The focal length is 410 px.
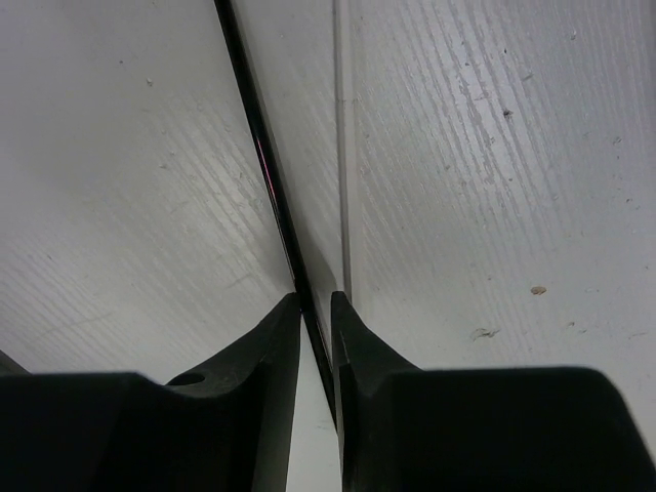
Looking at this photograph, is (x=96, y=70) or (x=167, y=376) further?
(x=167, y=376)

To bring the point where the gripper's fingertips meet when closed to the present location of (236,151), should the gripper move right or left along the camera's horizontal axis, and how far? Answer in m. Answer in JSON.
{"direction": "left", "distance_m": 0.024}

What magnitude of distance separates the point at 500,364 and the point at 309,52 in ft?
0.473

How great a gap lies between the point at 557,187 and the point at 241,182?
10.4 centimetres

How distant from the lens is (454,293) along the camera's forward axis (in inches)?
6.08

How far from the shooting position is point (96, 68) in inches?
4.54

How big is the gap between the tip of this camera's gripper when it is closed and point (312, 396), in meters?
0.058

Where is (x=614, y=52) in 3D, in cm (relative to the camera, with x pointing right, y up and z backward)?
(8.1, 5.6, -11.4)

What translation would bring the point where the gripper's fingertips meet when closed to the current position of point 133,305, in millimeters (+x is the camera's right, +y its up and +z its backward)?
(-71, -3, -8)

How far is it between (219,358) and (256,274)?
0.065m

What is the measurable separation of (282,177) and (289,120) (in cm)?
1.9

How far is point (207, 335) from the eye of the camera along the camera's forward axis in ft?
0.540

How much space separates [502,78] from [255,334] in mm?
100

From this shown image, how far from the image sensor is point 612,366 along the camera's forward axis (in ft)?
0.569

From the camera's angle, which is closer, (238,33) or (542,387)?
(542,387)

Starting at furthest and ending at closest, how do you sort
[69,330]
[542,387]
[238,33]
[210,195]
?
[69,330] → [210,195] → [238,33] → [542,387]

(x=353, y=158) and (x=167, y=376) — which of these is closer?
(x=353, y=158)

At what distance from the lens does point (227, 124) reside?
0.404ft

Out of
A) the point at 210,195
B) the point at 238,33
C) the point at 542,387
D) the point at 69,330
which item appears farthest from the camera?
the point at 69,330

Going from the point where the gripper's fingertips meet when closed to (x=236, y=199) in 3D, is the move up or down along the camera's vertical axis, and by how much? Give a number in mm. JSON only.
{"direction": "up", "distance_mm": 36}

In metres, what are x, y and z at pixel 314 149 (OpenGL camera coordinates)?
(-0.005, 0.031, -0.127)

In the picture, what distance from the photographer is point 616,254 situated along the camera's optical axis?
5.75 inches

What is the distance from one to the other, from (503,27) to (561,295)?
0.100m

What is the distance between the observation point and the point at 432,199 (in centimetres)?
13.5

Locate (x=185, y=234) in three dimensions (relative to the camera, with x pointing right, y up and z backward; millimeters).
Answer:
(-51, 5, -142)

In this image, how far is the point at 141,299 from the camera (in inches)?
6.13

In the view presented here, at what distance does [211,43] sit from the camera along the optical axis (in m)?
0.112
